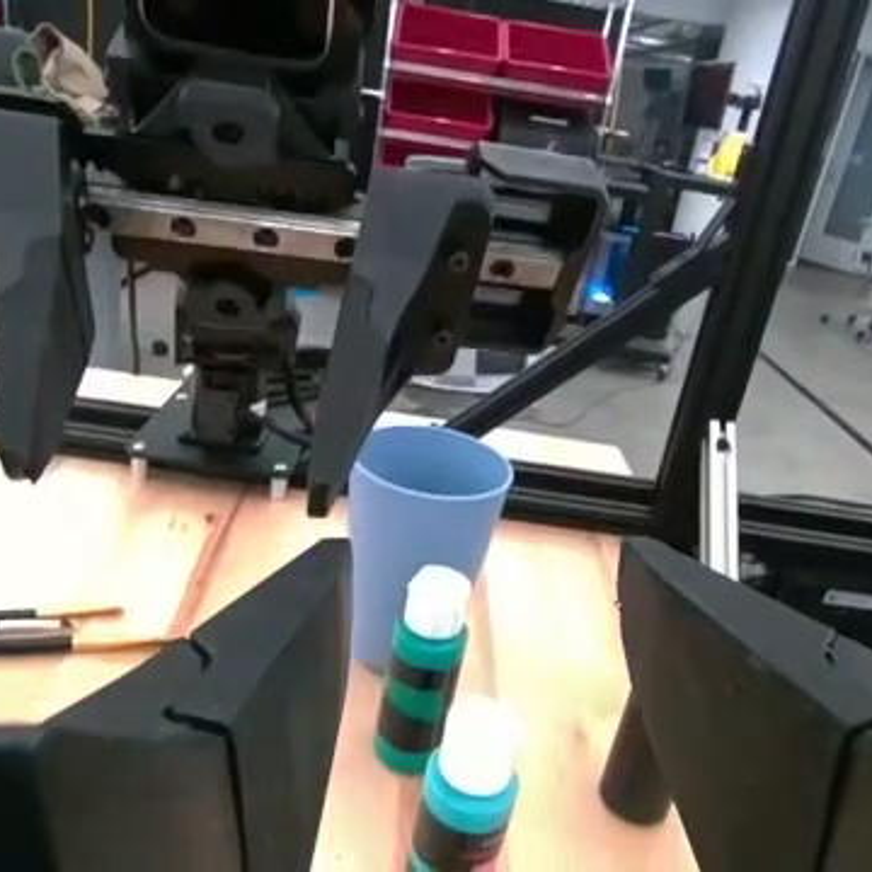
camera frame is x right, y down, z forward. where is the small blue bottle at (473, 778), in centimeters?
(1.9, 11.5, 26.7)
